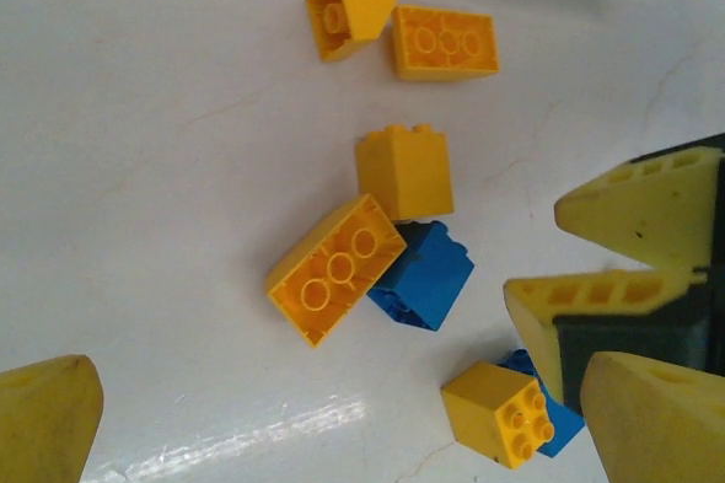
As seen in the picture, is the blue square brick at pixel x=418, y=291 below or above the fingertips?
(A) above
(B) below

(A) above

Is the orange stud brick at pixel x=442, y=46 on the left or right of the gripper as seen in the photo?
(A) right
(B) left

(A) right

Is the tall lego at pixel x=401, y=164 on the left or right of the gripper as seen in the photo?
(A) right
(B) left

(A) right

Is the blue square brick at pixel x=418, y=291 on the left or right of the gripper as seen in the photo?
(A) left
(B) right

(B) right

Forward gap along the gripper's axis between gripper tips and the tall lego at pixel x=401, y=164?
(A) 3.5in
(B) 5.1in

(B) 5.1in

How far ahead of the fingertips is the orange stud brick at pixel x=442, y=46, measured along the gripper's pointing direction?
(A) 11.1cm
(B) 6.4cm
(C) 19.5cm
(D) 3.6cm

(C) 19.5cm

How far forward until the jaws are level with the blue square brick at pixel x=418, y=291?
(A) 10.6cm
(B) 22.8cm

(A) 10.6cm

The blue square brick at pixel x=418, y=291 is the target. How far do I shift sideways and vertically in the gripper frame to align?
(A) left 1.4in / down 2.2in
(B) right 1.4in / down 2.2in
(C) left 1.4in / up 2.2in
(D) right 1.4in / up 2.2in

(B) right 1.4in / down 2.2in

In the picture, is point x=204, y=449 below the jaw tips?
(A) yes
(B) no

(A) yes

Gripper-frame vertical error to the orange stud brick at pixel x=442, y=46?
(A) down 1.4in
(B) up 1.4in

(B) up 1.4in

